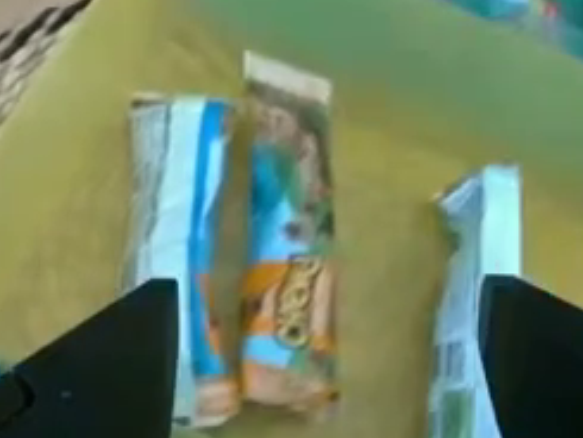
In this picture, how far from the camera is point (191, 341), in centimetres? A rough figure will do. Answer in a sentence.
Looking through the camera, point (191, 341) is about 23 cm away.

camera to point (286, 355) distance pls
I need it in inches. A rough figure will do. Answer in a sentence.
The depth of point (286, 355) is 10 in.

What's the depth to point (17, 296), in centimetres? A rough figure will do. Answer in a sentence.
Along the camera's viewing axis, point (17, 296) is 25 cm out.

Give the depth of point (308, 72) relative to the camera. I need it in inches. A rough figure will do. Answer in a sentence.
Point (308, 72) appears at a camera distance of 13 in.

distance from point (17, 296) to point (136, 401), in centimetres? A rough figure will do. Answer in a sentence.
The distance of point (17, 296) from point (136, 401) is about 19 cm.

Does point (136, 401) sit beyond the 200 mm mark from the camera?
No

